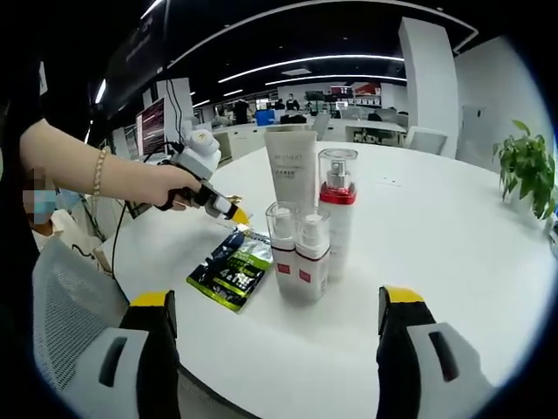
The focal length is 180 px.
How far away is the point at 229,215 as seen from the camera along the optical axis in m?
0.335

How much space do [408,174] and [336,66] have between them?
5.846 meters

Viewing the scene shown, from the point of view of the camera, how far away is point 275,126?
2516mm

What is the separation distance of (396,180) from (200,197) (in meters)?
0.544

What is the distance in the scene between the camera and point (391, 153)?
2.502 feet

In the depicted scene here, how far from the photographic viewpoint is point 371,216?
35.2 centimetres

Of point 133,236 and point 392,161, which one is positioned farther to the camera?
point 392,161

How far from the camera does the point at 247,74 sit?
14.603 feet

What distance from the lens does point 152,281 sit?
262 mm

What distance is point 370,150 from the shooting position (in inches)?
31.97

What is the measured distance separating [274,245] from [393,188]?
1.418 feet

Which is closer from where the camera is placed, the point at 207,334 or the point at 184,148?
the point at 207,334

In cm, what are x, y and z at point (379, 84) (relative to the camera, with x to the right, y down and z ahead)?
(332.0, -404.6, 418.9)

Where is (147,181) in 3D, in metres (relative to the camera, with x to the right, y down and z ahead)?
(-0.190, -0.043, 0.224)

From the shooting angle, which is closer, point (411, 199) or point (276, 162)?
point (276, 162)

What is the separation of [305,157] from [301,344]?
204mm

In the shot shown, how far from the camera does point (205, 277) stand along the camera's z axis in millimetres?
264
